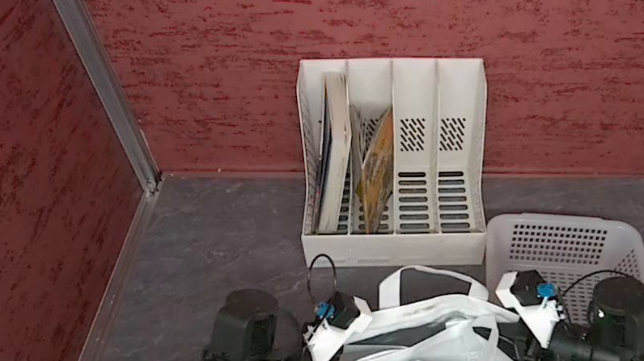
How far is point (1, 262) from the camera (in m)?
0.816
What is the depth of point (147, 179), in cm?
124.5
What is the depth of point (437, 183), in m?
1.185
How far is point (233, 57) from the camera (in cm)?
105.3
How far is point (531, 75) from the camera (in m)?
1.080
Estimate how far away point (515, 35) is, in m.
1.011
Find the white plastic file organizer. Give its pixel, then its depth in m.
(391, 150), 1.048 m
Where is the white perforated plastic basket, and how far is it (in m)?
(572, 253), 1.058 m
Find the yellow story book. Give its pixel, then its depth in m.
(373, 138), 0.969 m
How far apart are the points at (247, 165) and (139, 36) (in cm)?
33.2
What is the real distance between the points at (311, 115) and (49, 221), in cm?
47.3
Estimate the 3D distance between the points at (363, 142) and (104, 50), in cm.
49.7
